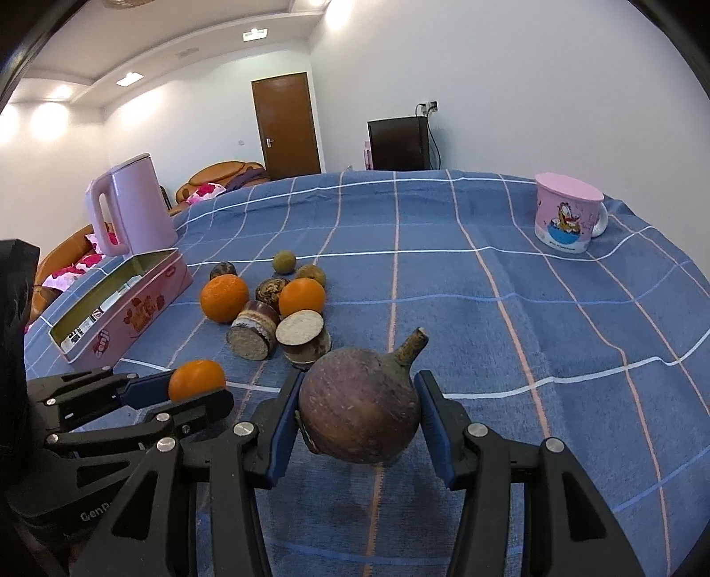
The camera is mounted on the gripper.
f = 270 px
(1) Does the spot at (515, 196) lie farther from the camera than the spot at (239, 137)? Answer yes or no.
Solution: No
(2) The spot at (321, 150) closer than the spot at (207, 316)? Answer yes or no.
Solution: No
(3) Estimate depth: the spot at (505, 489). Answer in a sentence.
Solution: The spot at (505, 489) sits about 48 mm away.
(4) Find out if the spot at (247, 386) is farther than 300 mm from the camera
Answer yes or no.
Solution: No
